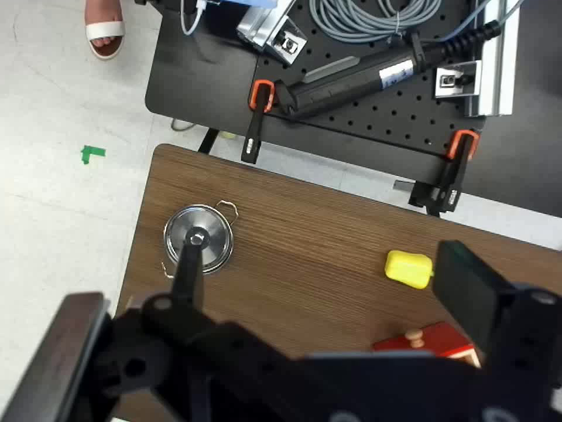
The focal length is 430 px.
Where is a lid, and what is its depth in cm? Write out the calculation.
Position in the image: (199, 221)
Opposite edges: (165, 225), (231, 248)
Span in pixels = √((231 − 165)² + (248 − 225)²) = 70 px
Actual span ≈ 10.6 cm
Depth = focal length × actual span / span in pixels = 430 × 10.6 / 70 = 65.1 cm
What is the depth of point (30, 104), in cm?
140.8
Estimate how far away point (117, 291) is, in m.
1.469
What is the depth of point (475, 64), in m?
0.541
